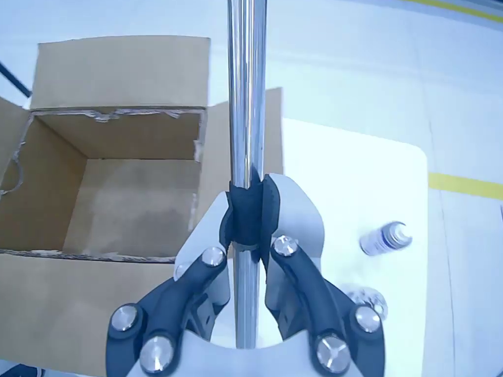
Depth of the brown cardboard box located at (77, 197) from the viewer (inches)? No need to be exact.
Its depth is about 19 inches.
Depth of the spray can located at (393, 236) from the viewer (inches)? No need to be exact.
Its depth is about 14 inches.
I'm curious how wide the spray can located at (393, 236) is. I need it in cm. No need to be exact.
Something like 4 centimeters.
